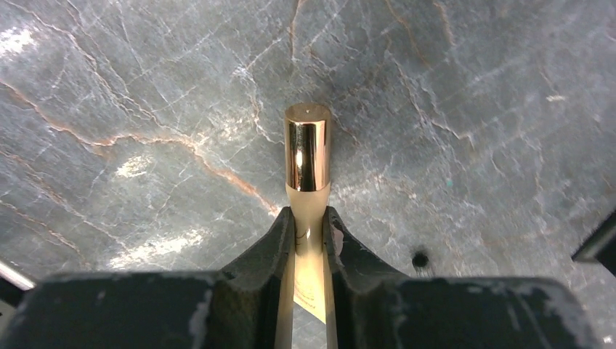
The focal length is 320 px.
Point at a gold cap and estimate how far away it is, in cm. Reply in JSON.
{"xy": [306, 115], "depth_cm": 11.1}
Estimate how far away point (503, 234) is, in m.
0.176
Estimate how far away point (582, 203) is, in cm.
16.3
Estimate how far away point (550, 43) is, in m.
0.116
